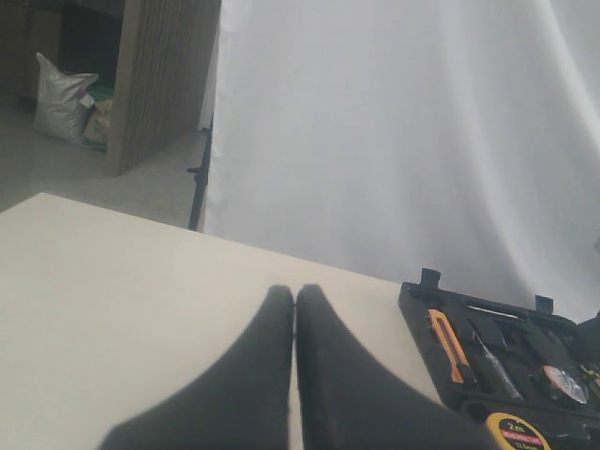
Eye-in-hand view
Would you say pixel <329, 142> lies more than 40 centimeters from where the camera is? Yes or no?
yes
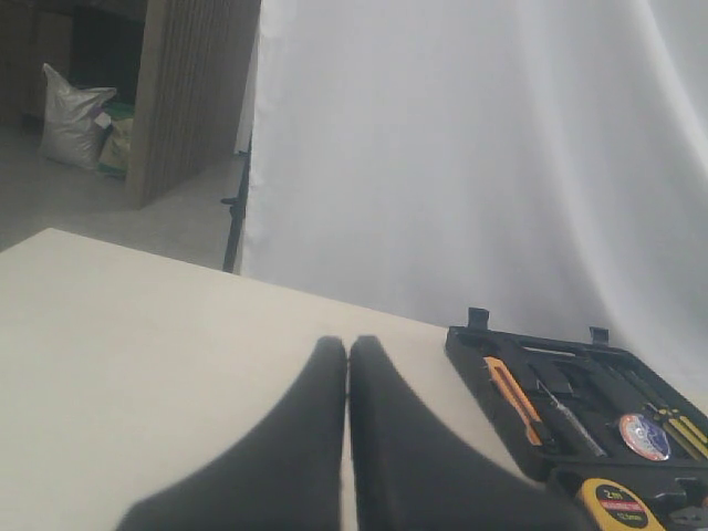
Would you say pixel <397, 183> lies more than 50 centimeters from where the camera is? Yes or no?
yes
